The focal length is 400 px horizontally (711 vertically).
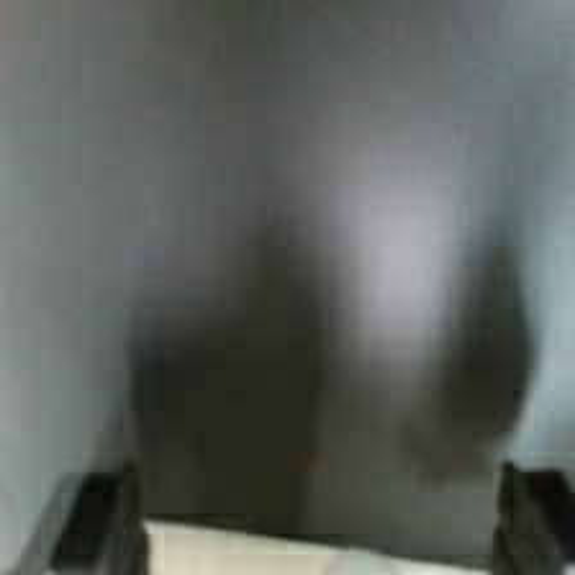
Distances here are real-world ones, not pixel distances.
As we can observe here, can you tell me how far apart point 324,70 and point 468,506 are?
0.222 ft

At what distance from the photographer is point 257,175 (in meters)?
0.07

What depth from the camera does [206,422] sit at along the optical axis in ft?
0.28

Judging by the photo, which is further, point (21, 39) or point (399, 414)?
point (399, 414)

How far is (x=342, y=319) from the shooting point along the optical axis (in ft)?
0.26

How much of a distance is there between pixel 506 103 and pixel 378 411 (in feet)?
0.13

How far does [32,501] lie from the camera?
3.65 inches

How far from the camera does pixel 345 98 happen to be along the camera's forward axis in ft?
0.21

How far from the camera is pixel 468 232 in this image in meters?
0.07

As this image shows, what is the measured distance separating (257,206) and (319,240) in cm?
1.2

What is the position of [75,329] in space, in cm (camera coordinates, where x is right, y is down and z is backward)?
(-4.1, 0.5, -7.8)

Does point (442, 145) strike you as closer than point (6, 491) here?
Yes

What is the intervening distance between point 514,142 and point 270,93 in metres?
0.04

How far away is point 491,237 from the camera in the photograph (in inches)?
2.88

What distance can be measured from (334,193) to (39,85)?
1.90 inches

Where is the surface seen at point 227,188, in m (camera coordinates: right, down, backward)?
(-0.011, -0.009, -0.070)

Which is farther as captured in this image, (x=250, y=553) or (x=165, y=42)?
(x=250, y=553)

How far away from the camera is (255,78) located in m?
0.06

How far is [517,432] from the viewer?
88 mm

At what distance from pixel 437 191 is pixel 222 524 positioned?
0.06 meters

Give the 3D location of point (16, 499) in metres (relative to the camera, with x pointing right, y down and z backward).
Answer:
(-0.063, 0.028, -0.092)
